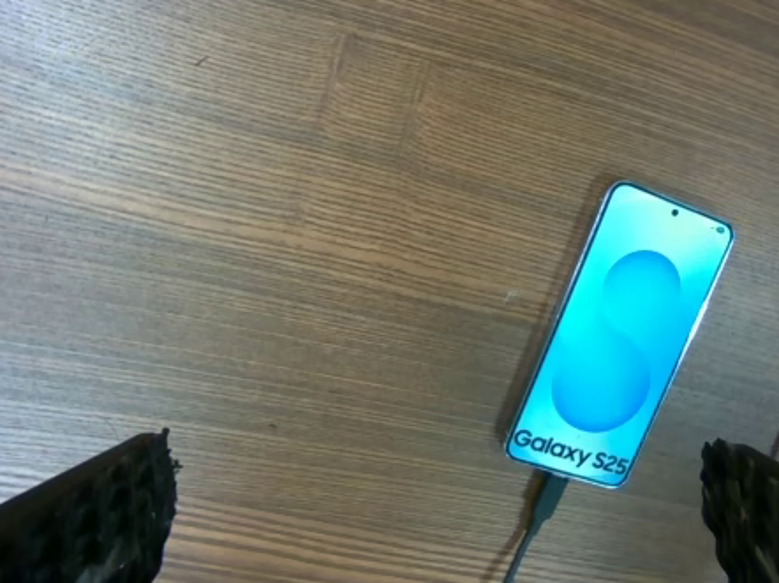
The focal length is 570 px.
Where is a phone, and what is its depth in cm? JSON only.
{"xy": [658, 245], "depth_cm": 27.3}
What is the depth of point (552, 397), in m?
0.28
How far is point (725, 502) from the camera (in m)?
0.10
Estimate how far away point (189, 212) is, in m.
0.24
